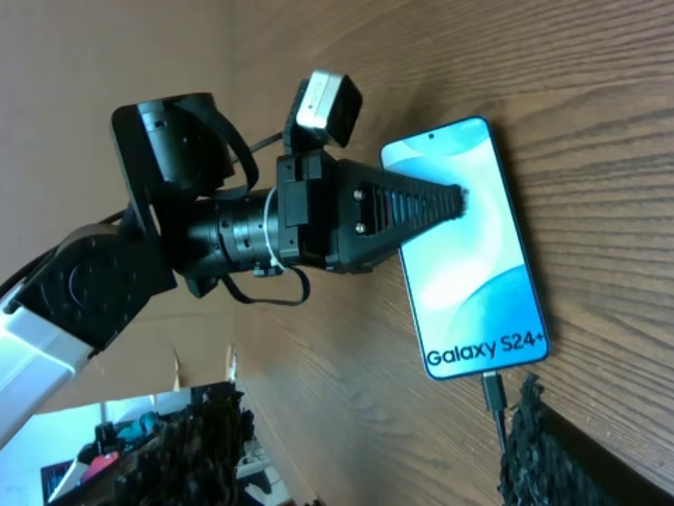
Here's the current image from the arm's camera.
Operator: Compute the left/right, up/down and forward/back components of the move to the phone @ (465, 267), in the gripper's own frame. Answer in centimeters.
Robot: Right 5.2 cm, down 5.6 cm, forward 18.2 cm
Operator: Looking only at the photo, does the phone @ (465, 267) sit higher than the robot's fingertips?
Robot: Yes
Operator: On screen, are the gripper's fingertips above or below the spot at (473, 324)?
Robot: Below
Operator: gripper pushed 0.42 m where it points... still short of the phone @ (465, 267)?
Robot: No
